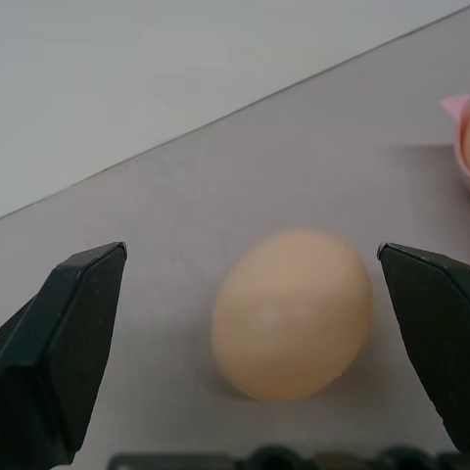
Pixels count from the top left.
<question>Ignore everything else; how wide is the egg @ (293, 313)?</question>
<answer>Around 3.8 centimetres.</answer>
<question>i need the depth for the egg @ (293, 313)</question>
<answer>Around 9.2 centimetres.</answer>
